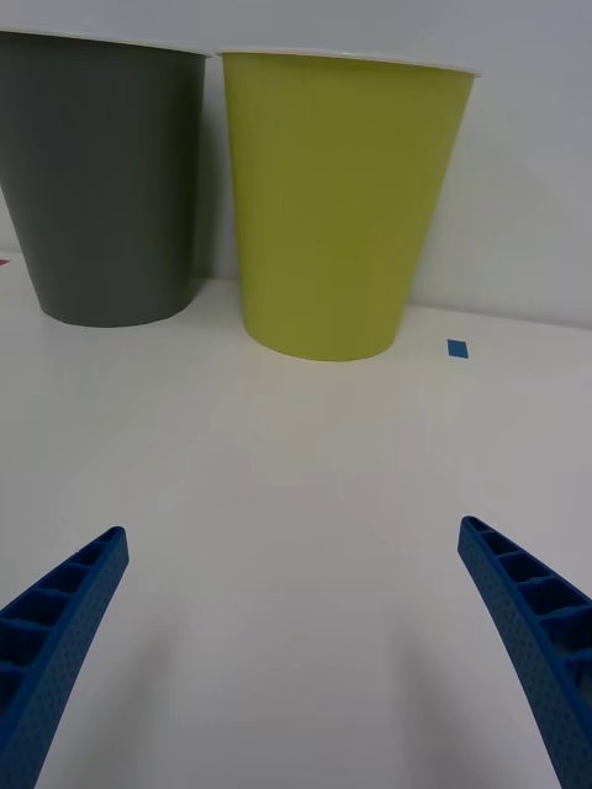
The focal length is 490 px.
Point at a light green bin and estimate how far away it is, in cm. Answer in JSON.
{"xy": [334, 204], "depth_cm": 35.6}
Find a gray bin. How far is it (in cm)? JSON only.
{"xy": [104, 186], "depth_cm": 38.9}
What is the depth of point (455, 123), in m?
0.362
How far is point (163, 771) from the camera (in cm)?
17.2
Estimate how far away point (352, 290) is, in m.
0.401
